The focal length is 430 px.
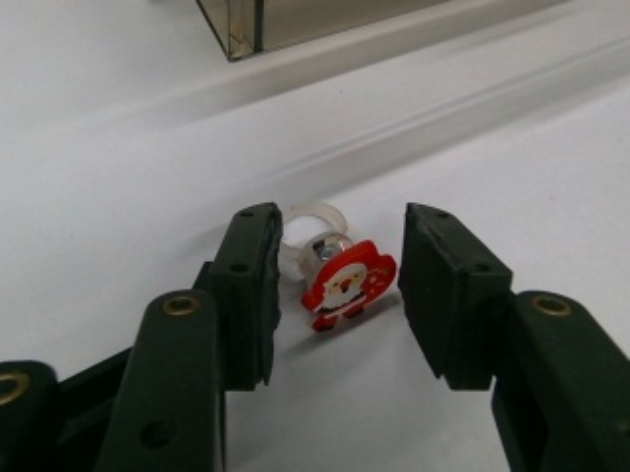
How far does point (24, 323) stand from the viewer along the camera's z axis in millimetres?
100

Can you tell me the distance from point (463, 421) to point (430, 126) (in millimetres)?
87

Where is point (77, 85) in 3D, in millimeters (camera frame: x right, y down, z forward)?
(-73, -46, 130)

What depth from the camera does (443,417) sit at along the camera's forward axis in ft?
0.333

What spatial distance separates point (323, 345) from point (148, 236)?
54 millimetres

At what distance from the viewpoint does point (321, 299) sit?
93mm

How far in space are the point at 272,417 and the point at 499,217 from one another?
0.084m

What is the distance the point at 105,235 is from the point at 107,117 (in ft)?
0.128

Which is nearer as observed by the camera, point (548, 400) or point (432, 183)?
point (548, 400)

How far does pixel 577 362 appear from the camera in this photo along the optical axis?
56 millimetres

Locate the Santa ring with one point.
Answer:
(339,274)

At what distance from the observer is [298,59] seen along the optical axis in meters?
0.141

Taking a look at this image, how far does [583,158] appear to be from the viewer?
0.454 ft

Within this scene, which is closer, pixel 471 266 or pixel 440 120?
pixel 471 266

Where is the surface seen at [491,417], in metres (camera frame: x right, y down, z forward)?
(0.042, 0.044, 0.103)

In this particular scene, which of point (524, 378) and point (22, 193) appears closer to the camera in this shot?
point (524, 378)

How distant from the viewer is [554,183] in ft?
0.435

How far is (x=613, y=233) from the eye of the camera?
0.128 m
